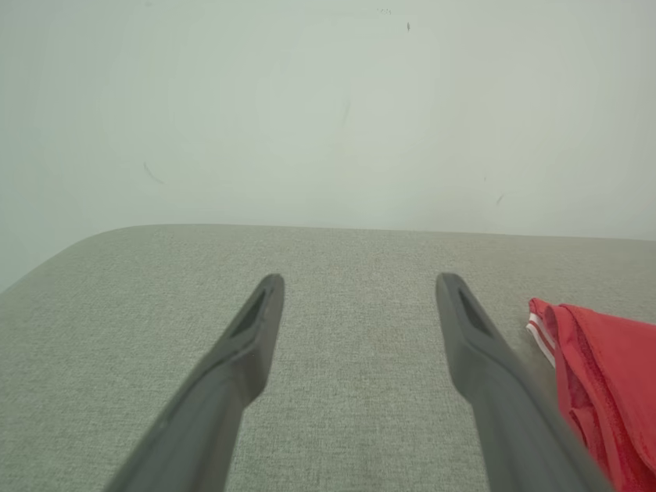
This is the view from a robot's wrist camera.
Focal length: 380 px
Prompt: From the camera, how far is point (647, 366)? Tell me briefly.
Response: Point (647, 366) lies at roughly 203 mm from the camera.

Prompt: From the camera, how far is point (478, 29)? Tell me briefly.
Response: Point (478, 29) lies at roughly 528 mm from the camera.

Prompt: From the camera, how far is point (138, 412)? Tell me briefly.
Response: Point (138, 412) lies at roughly 238 mm from the camera.

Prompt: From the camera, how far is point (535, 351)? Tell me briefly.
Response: Point (535, 351) lies at roughly 269 mm from the camera.

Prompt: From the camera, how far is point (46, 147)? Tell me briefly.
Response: Point (46, 147) lies at roughly 635 mm from the camera.

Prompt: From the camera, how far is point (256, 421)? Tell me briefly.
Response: Point (256, 421) lies at roughly 230 mm from the camera.

